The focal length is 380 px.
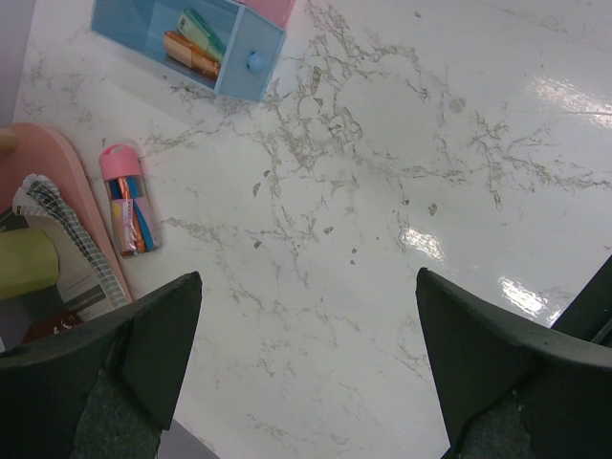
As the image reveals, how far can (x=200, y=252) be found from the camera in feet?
1.471

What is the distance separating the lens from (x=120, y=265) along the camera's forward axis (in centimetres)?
49.7

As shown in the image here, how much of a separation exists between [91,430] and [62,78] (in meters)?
0.552

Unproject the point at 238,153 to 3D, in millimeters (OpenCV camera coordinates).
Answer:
(-79, -84, 408)

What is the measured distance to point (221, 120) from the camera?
0.410 meters

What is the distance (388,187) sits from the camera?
35.6 centimetres

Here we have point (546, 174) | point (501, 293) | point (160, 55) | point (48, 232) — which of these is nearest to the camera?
point (546, 174)

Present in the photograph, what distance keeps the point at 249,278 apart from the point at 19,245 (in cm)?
29.2

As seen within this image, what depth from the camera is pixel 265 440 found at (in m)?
0.459

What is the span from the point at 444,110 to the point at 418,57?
0.052m

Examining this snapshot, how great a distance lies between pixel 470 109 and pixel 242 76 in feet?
0.673

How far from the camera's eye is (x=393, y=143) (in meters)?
0.348

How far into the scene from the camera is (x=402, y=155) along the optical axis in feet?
1.139

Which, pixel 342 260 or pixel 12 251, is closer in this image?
pixel 342 260

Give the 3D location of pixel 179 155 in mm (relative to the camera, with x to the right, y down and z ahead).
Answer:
(-155, -88, 438)

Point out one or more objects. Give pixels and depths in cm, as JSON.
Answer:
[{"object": "pink-capped stubby cylinder", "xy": [129, 201], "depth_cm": 43.1}]

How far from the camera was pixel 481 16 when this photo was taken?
30.6 cm

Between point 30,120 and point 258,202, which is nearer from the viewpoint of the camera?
point 258,202
